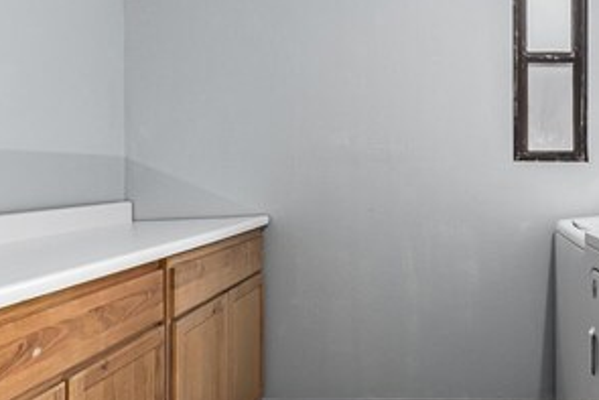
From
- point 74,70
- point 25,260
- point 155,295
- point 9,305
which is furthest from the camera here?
point 74,70

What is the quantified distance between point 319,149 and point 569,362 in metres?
1.32

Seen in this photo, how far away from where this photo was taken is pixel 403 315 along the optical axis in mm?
2993

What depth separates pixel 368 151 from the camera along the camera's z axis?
2.99 m

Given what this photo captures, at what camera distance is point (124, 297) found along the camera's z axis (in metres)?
1.91

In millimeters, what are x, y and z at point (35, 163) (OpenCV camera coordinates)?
(-847, -126, 2536)

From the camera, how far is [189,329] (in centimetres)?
232

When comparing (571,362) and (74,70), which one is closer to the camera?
(571,362)

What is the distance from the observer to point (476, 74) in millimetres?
2885

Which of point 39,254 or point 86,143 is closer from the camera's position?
point 39,254

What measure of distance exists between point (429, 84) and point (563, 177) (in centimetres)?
69

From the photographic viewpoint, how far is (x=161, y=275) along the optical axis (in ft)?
7.00

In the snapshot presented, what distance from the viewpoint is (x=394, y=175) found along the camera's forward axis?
9.75 ft

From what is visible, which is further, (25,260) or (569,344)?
(569,344)

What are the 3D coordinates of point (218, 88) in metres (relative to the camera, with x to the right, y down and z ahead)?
(-0.33, -0.48, 3.09)

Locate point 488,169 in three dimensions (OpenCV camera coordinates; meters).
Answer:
(0.80, -0.13, 2.90)

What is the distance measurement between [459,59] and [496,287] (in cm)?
98

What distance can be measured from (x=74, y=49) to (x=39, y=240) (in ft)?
2.68

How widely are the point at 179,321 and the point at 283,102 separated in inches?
45.1

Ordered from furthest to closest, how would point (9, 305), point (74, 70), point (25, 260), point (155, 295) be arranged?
point (74, 70) > point (155, 295) > point (25, 260) > point (9, 305)

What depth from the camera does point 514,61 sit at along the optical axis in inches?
112

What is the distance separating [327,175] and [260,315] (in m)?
0.65

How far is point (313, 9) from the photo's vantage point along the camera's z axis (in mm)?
3001
